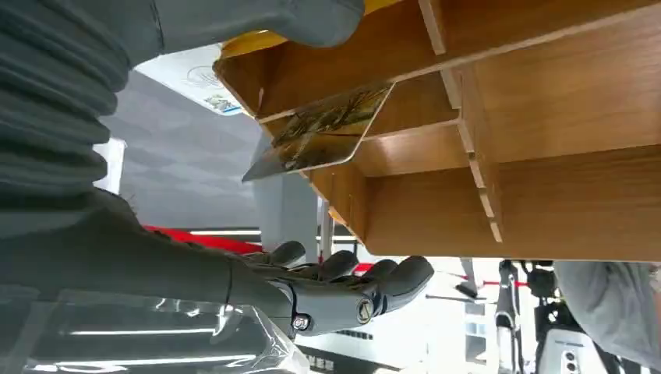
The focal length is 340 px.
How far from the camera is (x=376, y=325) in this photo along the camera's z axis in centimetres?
514.5

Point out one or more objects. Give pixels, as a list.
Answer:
- wooden divided box [546,202]
- card [319,132]

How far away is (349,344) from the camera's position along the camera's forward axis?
5.28 meters

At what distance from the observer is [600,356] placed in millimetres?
1397

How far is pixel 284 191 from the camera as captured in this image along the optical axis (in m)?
1.20

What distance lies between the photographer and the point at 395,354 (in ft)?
16.04

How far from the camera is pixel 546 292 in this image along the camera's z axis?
1.58m
